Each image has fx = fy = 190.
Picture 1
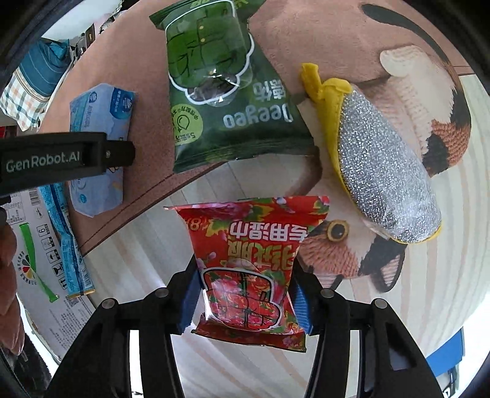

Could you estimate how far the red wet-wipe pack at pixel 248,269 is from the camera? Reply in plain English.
The range from the camera to the red wet-wipe pack at pixel 248,269 is 3.4in.
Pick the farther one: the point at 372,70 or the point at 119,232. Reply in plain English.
Looking at the point at 372,70 and the point at 119,232, the one further back is the point at 119,232.
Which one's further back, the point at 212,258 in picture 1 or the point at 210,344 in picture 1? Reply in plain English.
Comparing how far the point at 212,258 in picture 1 and the point at 210,344 in picture 1 are from the camera, the farther is the point at 210,344 in picture 1.
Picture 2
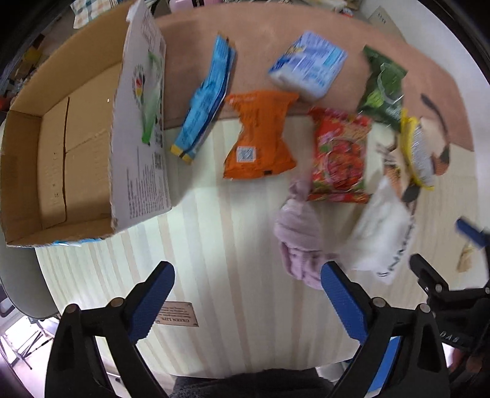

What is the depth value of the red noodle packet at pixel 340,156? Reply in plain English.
The picture puts the red noodle packet at pixel 340,156 at a depth of 8.0in.
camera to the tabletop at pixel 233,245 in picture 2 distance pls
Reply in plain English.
The tabletop at pixel 233,245 in picture 2 has a depth from the camera of 8.8in.
